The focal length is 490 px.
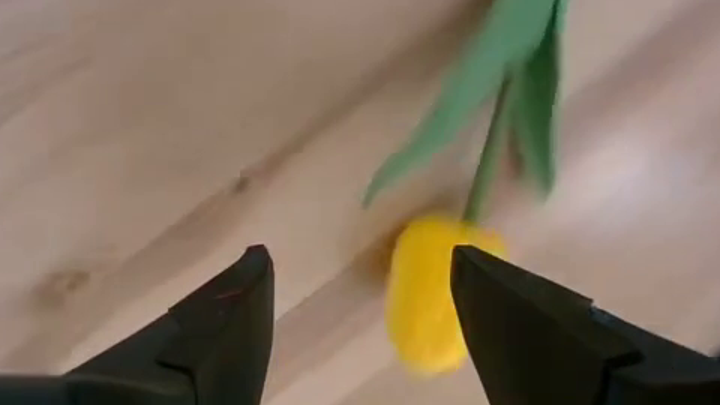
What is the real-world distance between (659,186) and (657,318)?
0.07 meters

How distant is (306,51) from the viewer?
0.402 ft

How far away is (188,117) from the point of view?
0.12m

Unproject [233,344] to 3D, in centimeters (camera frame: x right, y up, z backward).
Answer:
(-1.9, -2.1, -7.1)

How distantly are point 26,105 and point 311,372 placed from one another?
119 mm

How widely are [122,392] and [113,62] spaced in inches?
3.55

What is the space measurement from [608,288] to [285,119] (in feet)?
0.51

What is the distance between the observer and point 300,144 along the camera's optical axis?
132 millimetres

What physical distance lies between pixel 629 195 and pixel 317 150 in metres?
0.12

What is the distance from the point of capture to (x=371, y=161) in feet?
0.47

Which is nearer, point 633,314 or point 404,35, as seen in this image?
point 404,35

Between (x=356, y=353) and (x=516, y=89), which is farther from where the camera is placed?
(x=356, y=353)

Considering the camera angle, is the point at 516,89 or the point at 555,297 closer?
the point at 555,297

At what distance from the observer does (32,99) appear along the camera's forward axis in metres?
0.10

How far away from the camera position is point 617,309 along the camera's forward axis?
0.704 feet

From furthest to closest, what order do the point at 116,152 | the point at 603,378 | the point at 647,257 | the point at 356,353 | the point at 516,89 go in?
the point at 647,257 → the point at 356,353 → the point at 516,89 → the point at 116,152 → the point at 603,378

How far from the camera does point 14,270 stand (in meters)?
0.12

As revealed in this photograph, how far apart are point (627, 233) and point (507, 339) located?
138 mm

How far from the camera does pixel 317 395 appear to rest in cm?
17.3

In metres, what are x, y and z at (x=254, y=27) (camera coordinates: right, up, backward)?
(-0.026, 0.043, -0.115)

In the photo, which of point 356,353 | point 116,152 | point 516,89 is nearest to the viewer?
point 116,152

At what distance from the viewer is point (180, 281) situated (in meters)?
0.14

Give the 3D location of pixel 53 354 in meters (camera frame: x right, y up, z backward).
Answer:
(-0.087, -0.043, -0.131)
